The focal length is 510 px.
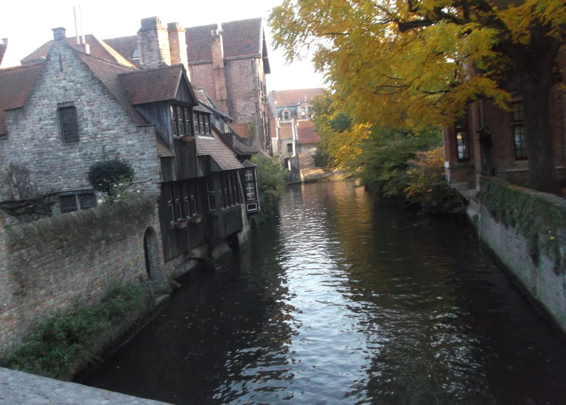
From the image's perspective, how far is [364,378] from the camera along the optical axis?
957cm

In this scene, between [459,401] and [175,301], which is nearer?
[459,401]

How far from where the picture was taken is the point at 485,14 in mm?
13352

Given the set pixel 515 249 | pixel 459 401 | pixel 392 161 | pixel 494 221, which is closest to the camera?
pixel 459 401

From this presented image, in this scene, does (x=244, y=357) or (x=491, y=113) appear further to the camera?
(x=491, y=113)

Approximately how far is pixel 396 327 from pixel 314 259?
8.14 m

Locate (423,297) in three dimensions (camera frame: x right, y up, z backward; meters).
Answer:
(3.82, -2.60, -13.93)

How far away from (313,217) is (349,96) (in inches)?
642

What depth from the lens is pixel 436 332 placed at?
447 inches

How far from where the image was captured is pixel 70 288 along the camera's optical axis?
36.1ft

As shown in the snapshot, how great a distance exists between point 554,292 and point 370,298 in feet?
16.8

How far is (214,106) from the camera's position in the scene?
1262 inches

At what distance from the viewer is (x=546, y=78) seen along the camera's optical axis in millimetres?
13250

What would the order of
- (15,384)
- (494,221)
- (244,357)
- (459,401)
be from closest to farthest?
(15,384), (459,401), (244,357), (494,221)

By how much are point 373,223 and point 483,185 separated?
924 centimetres

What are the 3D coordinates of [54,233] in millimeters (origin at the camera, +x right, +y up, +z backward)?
(-4667, -638, -10430)

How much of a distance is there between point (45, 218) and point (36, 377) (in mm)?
5610

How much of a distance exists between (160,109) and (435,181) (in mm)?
14716

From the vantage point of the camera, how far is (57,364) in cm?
920

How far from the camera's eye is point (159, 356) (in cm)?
1123

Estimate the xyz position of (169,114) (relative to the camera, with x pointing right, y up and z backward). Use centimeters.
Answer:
(-367, 286, -1656)

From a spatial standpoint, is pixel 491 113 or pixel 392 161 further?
pixel 392 161

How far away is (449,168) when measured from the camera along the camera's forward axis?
21047 mm
